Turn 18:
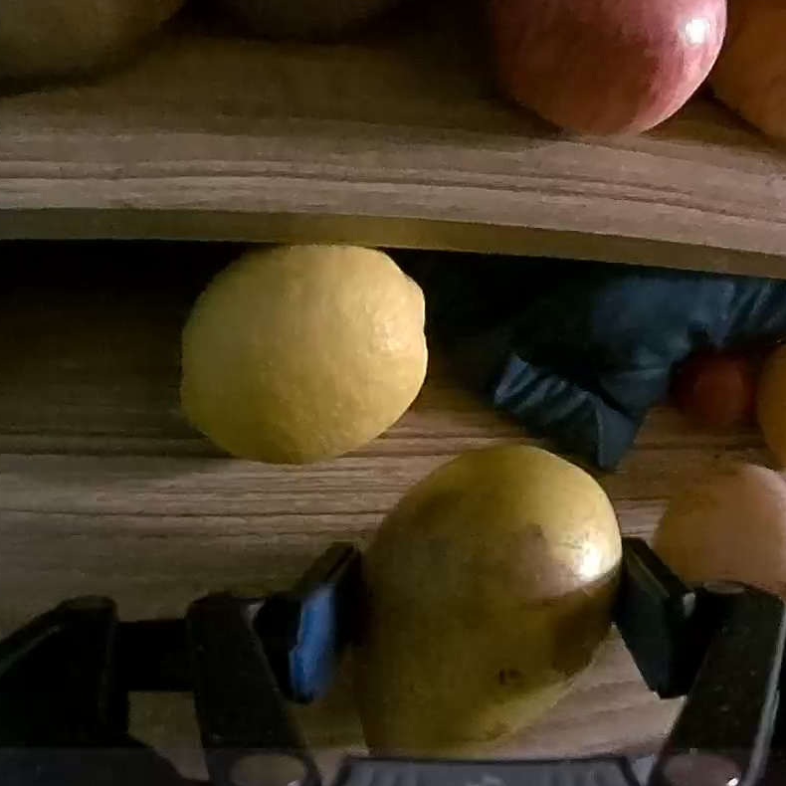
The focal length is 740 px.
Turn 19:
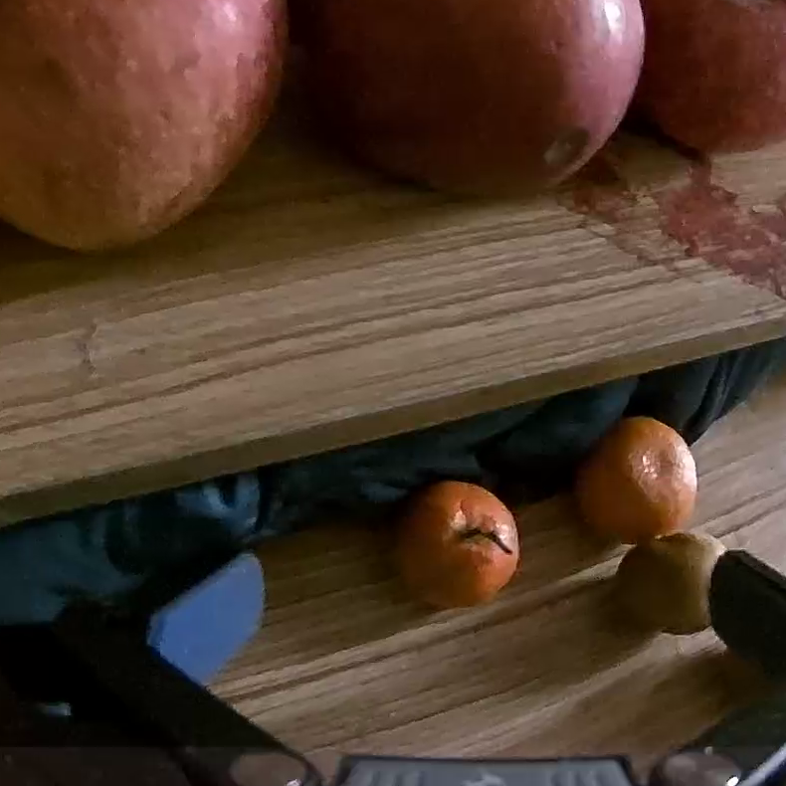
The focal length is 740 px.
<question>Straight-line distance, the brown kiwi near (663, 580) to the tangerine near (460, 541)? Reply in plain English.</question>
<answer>My estimate is 0.049 m.</answer>
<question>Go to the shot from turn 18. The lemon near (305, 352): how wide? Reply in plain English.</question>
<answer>Probably around 0.057 m.</answer>
